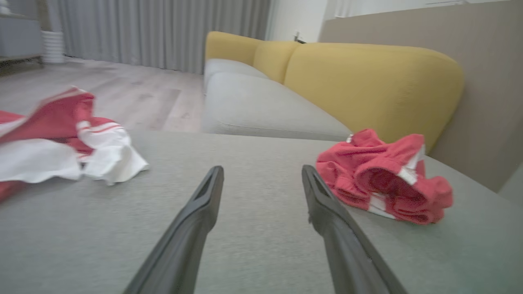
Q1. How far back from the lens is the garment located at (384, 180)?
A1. 26.7 centimetres

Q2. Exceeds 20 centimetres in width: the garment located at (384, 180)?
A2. no

